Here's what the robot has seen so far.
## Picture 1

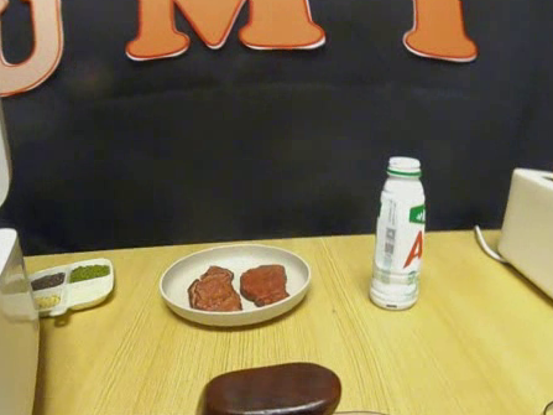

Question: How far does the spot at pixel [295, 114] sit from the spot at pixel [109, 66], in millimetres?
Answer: 367

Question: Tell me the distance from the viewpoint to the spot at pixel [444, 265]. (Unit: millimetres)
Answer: 574

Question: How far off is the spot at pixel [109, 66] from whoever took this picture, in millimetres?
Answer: 672

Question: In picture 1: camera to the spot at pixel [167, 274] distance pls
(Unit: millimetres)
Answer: 532

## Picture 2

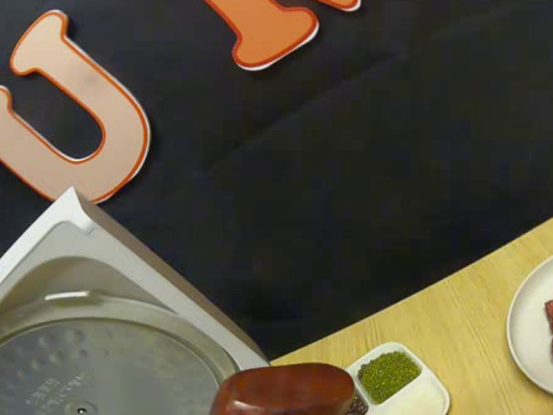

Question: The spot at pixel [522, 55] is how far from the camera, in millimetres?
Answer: 426

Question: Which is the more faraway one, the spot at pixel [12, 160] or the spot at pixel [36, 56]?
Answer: spot at pixel [12, 160]

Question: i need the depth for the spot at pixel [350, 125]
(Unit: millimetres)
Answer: 508

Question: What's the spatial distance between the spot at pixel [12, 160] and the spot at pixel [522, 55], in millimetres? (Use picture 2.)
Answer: 761

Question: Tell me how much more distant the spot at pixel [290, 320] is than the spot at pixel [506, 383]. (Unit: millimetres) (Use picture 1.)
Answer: 150

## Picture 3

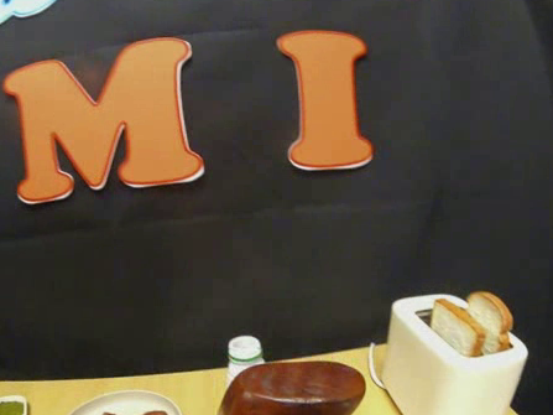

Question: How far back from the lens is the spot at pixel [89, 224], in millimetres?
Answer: 681

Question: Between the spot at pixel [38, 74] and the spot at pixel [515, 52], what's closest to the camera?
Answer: spot at pixel [38, 74]

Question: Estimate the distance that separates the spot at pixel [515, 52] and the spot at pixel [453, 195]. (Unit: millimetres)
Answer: 431

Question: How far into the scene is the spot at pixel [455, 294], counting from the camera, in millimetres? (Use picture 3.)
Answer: 771

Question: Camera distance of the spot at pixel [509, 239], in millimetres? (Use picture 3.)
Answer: 761

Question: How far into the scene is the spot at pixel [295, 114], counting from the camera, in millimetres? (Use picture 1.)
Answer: 718

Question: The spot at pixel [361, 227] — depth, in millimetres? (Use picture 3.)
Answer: 740

